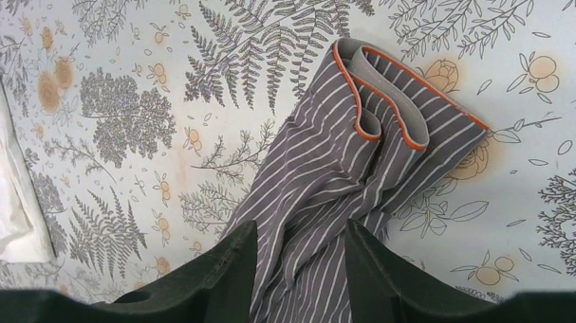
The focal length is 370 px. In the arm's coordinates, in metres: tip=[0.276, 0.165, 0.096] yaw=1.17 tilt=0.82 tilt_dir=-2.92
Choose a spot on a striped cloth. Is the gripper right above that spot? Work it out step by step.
Striped cloth: at (372, 135)
Where the gripper would land: (352, 199)
Error right in the image ~ 0.014 m
Error up in the image ~ 0.034 m
Image right, in the arm's axes = (cos(yaw), sin(yaw)) = (cos(1.17), sin(1.17)) = (0.390, 0.921)
Image up, in the arm's axes = (-sin(yaw), cos(yaw)) = (-0.921, 0.390)
Move = error right * image right + error up * image up = 0.014 * (0.390, 0.921) + 0.034 * (-0.921, 0.390) = (-0.026, 0.026) m
Goal = tip + move = (0.276, 0.165) + (-0.026, 0.026) = (0.250, 0.191) m
Distance to move = sqrt((-0.026)**2 + 0.026**2) = 0.037 m
Lined up (within 0.02 m)? 0.037 >= 0.02, so no
